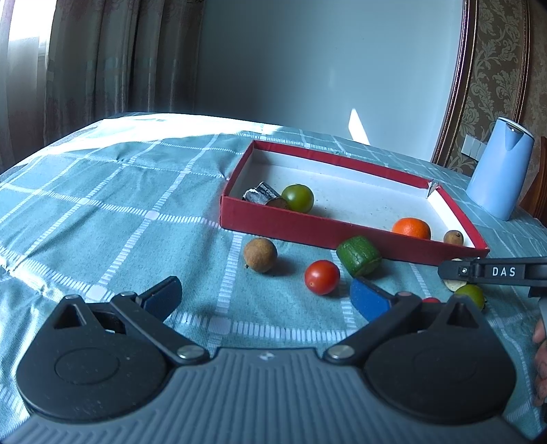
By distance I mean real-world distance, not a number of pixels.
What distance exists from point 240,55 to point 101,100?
2.264ft

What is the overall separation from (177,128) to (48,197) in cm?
32.7

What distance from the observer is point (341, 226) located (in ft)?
0.70

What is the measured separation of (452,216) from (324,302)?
0.27 m

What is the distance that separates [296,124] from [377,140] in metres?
0.38

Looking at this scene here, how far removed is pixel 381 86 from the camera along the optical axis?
3.076ft

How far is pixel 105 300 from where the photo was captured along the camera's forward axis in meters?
0.14

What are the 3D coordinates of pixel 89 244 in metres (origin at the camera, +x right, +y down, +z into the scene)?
(-0.155, 0.020, 0.176)

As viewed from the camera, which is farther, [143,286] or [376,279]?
[376,279]

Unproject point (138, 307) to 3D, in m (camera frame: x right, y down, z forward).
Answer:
(-0.049, 0.032, 0.081)

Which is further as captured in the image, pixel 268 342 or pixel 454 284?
pixel 454 284

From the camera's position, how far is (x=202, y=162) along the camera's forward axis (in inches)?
13.59

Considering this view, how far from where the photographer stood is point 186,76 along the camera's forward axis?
1.09 meters

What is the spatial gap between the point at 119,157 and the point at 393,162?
565mm

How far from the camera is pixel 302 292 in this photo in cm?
18.5

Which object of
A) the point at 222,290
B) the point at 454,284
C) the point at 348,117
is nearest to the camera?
the point at 222,290

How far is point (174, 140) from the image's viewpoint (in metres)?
0.41

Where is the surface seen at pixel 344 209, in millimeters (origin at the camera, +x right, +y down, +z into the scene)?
(86, -15, 302)

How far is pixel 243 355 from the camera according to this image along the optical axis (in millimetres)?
60

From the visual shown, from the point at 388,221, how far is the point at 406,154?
93.1 cm

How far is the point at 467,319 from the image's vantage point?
69 millimetres

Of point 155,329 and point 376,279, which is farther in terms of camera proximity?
point 376,279

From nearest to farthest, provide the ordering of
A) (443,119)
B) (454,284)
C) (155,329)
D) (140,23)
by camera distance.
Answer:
(155,329) → (454,284) → (140,23) → (443,119)
